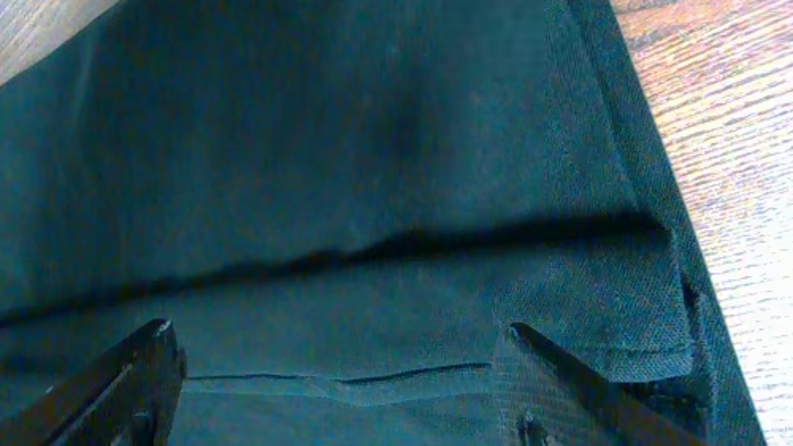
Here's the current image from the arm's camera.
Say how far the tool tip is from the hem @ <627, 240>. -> 10.8 cm
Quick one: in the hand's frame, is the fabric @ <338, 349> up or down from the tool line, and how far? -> down: 8.7 cm
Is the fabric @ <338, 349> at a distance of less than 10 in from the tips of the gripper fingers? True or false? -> true
